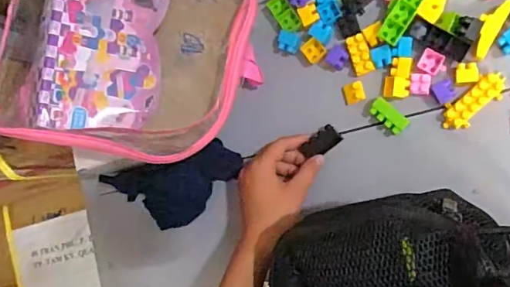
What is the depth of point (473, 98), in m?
0.45
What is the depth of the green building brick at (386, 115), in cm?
47.5
